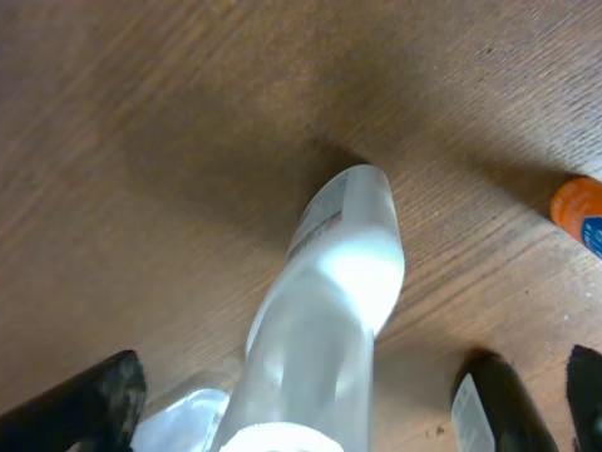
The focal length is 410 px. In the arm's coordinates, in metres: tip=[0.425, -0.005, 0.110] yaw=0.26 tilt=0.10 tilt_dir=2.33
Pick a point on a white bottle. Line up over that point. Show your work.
White bottle: at (300, 401)
Spot straight below the gripper: (339, 374)
Gap right in the image: about -0.007 m
Gap up in the image: about 0.004 m
Image right, in the arm's axes = (cos(yaw), sin(yaw)) = (cos(0.26), sin(0.26)) = (0.966, 0.257)
Image up, in the arm's axes = (-sin(yaw), cos(yaw)) = (-0.257, 0.966)
Move = gap right * image right + gap up * image up = -0.007 * (0.966, 0.257) + 0.004 * (-0.257, 0.966) = (-0.008, 0.002) m
Target = tip + move = (0.425, -0.005) + (-0.008, 0.002) = (0.417, -0.003) m
Length of the move = sqrt((-0.008)^2 + 0.002^2) = 0.008 m
Lined up before moving (within 0.02 m)? 0.008 < 0.02, so yes
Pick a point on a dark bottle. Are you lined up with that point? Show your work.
Dark bottle: at (498, 421)
Spot straight below the gripper: (339, 374)
Gap right in the image: about 0.071 m
Gap up in the image: about -0.084 m
Image right, in the arm's axes = (cos(yaw), sin(yaw)) = (cos(0.26), sin(0.26)) = (0.966, 0.257)
Image up, in the arm's axes = (-sin(yaw), cos(yaw)) = (-0.257, 0.966)
Move = gap right * image right + gap up * image up = 0.071 * (0.966, 0.257) + (-0.084) * (-0.257, 0.966) = (0.090, -0.063) m
Target = tip + move = (0.425, -0.005) + (0.090, -0.063) = (0.515, -0.068) m
Length of the move = sqrt(0.090^2 + (-0.063)^2) = 0.110 m
Lined up (within 0.02 m)? 0.110 >= 0.02, so no
